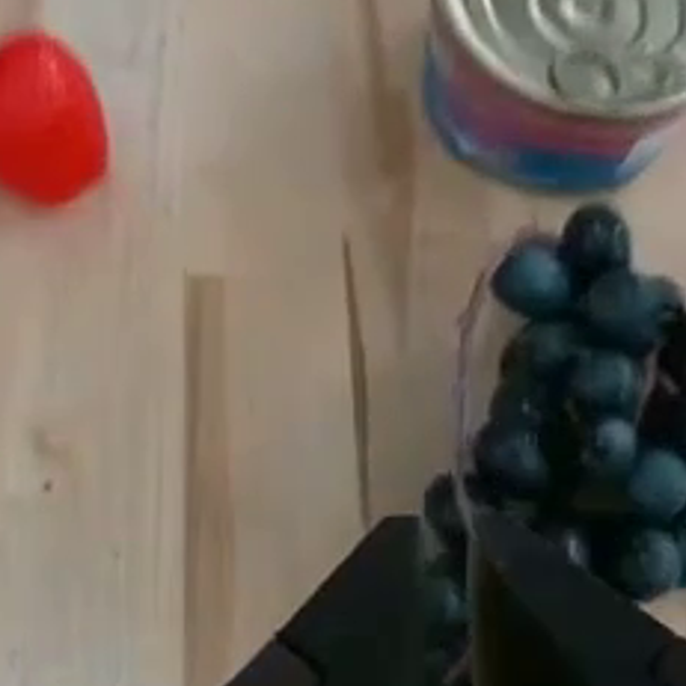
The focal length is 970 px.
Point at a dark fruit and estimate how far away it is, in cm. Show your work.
Position in the image: (533, 286)
Endpoints: (507, 252), (566, 311)
Apparent span = sqrt((566 - 507)**2 + (311 - 252)**2) = 83 px
Physical span ~ 2.0 cm
Distance = focal length * physical span / apparent span = 970 * 2.0 / 83 = 23.4 cm
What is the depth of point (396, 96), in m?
0.29
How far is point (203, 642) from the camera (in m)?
0.23
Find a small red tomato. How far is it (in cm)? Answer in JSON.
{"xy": [25, 123], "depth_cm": 24.9}
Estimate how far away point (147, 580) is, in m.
0.23
